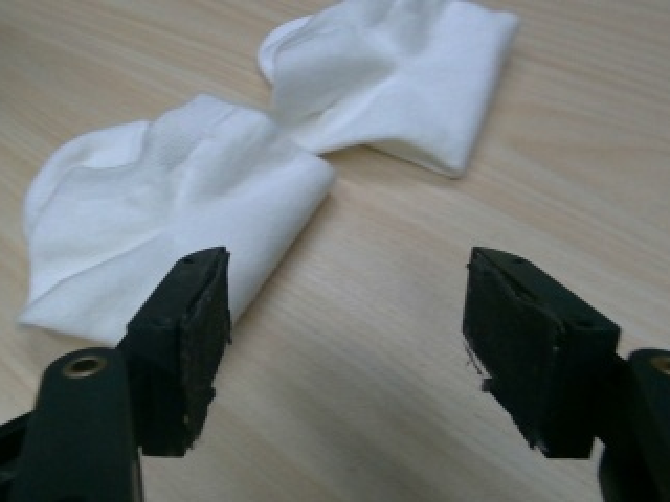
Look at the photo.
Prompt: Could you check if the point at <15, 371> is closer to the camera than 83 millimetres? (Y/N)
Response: N

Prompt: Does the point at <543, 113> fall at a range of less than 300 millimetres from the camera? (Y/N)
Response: Y

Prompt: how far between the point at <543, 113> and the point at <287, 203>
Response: around 110 millimetres

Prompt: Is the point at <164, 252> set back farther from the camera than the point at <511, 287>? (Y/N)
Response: Y

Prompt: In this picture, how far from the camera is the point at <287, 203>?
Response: around 143 millimetres

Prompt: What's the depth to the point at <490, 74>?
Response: around 174 millimetres

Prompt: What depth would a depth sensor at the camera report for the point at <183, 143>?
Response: around 140 millimetres

